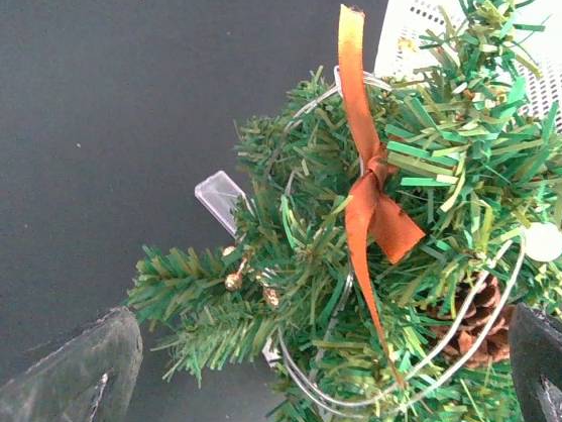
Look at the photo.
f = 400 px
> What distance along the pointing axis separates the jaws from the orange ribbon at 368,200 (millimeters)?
47 mm.
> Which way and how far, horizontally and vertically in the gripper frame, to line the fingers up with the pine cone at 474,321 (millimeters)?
54 mm right, then 34 mm down.
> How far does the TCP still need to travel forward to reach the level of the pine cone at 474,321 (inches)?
1.5 in.
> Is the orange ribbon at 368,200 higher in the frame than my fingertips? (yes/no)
Yes.
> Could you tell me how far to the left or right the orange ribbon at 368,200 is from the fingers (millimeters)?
13 mm right.
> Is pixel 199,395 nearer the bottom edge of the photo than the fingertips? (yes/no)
Yes.
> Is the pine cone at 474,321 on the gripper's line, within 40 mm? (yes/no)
No.
